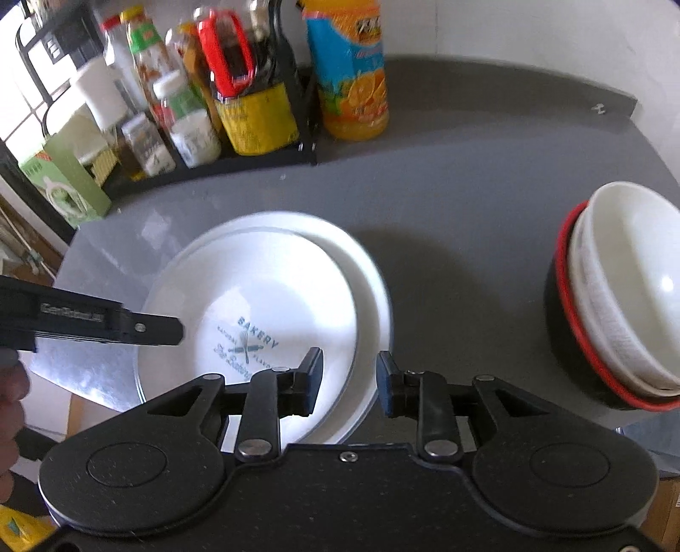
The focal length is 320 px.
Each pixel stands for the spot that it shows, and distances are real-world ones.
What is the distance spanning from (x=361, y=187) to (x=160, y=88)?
0.897ft

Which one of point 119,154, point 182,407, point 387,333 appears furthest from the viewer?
point 119,154

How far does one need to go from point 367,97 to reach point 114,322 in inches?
12.69

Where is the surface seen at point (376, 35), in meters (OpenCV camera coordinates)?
(0.028, -0.252, 0.253)

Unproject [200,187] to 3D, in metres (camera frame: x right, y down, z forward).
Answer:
(-0.194, -0.120, 0.366)

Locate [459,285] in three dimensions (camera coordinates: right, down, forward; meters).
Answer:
(0.094, 0.004, 0.258)

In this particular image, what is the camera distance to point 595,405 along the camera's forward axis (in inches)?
7.39

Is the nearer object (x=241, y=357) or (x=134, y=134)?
(x=241, y=357)

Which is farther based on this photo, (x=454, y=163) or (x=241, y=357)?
(x=454, y=163)

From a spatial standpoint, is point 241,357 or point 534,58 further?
point 534,58

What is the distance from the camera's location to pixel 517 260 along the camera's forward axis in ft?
0.86

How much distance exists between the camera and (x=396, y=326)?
24.8cm

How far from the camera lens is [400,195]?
314mm

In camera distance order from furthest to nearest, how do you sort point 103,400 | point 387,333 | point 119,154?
point 119,154
point 103,400
point 387,333

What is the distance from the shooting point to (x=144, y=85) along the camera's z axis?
0.952 ft

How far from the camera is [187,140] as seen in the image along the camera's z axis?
0.33 m

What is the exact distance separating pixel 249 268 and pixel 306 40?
0.40 meters

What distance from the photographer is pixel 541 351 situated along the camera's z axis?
0.720 feet

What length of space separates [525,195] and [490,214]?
56mm

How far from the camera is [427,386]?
0.08 m

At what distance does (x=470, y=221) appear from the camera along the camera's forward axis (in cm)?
28.8

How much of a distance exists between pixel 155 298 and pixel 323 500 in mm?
213

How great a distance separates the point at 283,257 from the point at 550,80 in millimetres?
527
